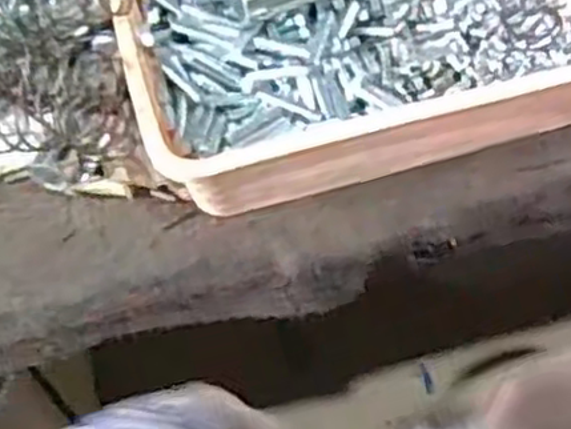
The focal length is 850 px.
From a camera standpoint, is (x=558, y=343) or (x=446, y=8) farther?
(x=558, y=343)

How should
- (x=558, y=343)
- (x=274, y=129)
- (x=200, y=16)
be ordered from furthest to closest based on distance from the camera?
(x=558, y=343) → (x=200, y=16) → (x=274, y=129)

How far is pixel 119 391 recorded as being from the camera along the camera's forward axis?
3.145ft

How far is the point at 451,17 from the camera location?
387 millimetres

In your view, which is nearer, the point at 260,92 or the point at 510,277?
the point at 260,92

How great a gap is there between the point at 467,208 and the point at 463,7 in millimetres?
98

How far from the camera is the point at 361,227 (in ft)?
1.141

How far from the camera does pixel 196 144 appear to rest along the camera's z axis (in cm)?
33.7

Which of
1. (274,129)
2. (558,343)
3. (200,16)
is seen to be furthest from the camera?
(558,343)

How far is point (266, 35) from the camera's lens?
14.78 inches

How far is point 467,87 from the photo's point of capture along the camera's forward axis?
358 mm

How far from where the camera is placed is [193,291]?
353 millimetres

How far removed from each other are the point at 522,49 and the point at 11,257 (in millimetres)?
231

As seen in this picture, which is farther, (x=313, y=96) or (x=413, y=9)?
(x=413, y=9)

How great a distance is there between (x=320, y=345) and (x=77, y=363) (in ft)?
0.850

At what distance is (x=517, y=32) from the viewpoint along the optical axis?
0.374m

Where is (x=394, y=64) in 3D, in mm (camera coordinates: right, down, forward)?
(48, -65, 370)

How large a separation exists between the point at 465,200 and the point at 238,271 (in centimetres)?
9.8

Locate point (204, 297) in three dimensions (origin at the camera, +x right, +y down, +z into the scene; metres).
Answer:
(-0.033, 0.035, 0.362)

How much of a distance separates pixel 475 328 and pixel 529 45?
666 mm

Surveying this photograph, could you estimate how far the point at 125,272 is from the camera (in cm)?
34.7

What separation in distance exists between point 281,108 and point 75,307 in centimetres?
11.5

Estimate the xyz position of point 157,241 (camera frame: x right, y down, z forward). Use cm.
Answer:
(-5.0, 1.1, 35.2)
